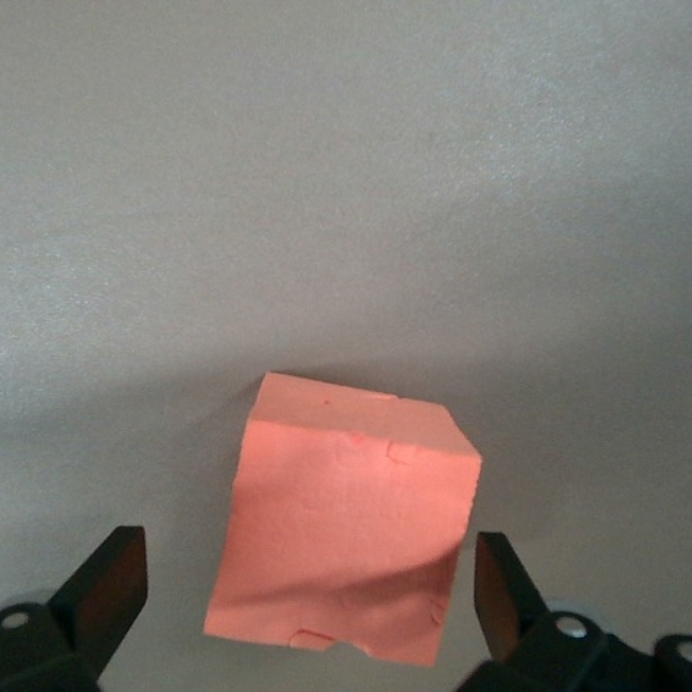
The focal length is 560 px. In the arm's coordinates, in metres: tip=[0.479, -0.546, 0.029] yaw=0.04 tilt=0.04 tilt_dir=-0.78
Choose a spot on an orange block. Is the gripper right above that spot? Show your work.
Orange block: pixel (342, 528)
Spot straight below the gripper: (311, 563)
Offset right in the image ≈ 0.009 m
Offset up in the image ≈ 0.022 m
Image right, in the arm's axes = (cos(yaw), sin(yaw)) = (cos(0.04), sin(0.04)) = (0.999, 0.040)
Image up, in the arm's axes = (-sin(yaw), cos(yaw)) = (-0.040, 0.999)
Move = offset right × image right + offset up × image up = 0.009 × (0.999, 0.040) + 0.022 × (-0.040, 0.999) = (0.008, 0.022) m
Target = tip + move = (0.479, -0.546) + (0.008, 0.022) = (0.487, -0.524) m
Distance to move = √(0.008² + 0.022²) = 0.023 m
Lined up (within 0.02 m)? 0.023 ≥ 0.02, so no
